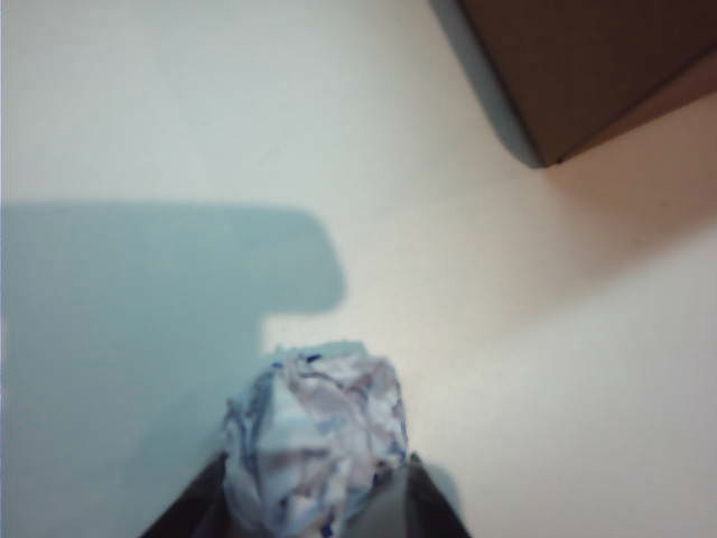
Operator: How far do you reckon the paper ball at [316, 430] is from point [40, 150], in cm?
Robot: 8.7 centimetres
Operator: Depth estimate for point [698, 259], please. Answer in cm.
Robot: 12.9 centimetres
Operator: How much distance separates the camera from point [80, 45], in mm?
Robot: 117 millimetres
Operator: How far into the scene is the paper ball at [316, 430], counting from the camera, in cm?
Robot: 9.5 centimetres
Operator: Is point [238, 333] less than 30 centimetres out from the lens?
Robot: yes
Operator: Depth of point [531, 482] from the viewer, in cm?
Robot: 11.8 centimetres
